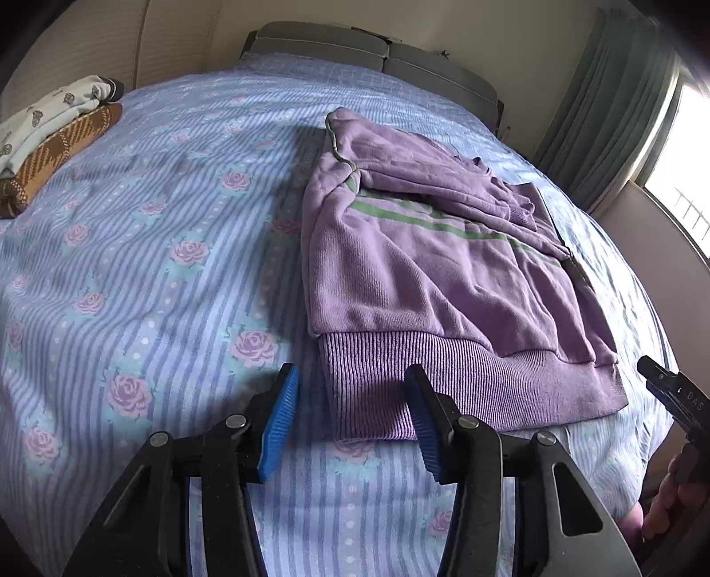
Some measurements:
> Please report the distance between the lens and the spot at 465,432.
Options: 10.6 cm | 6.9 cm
6.9 cm
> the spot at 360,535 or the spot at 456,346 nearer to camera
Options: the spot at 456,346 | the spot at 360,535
the spot at 360,535
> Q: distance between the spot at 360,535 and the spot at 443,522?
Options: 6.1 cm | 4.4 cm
4.4 cm
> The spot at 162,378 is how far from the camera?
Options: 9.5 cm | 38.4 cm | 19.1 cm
9.5 cm
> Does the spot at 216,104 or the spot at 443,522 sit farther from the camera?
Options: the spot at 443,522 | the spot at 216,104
the spot at 216,104
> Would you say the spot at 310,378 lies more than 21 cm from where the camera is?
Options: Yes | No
No
